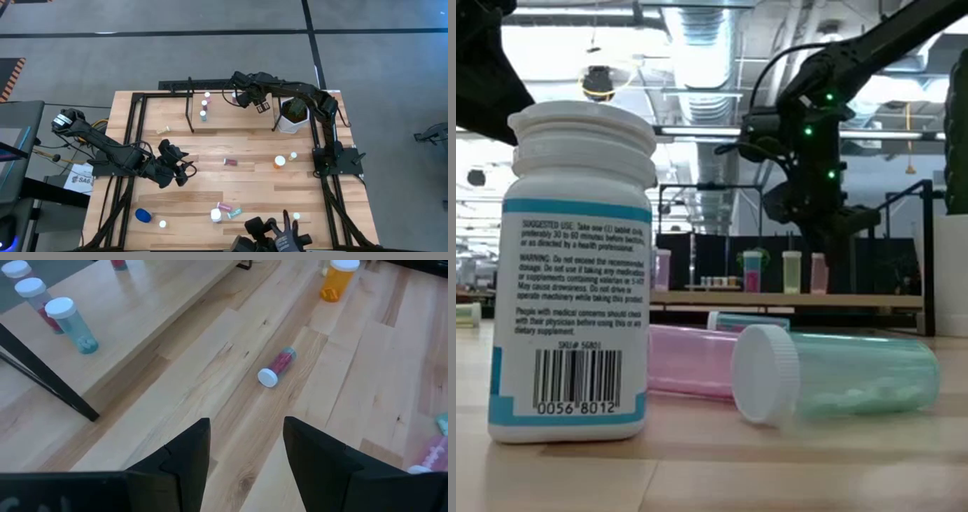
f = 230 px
Q: Say whether the red bottle @ [277, 366] is left of the gripper. True or false?
A: False
Q: Along the tool's pointing axis, how far past the tip is the red bottle @ [277, 366]? (in mm)
A: Roughly 201 mm ahead of the tips.
